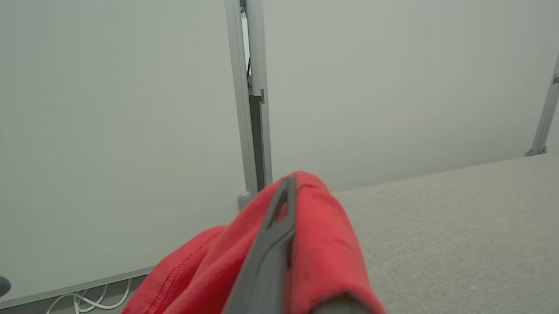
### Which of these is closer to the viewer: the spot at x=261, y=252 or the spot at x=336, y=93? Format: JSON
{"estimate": "spot at x=261, y=252"}

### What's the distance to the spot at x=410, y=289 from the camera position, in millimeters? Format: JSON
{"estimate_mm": 271}

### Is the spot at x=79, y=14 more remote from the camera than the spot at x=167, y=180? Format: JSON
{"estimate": false}

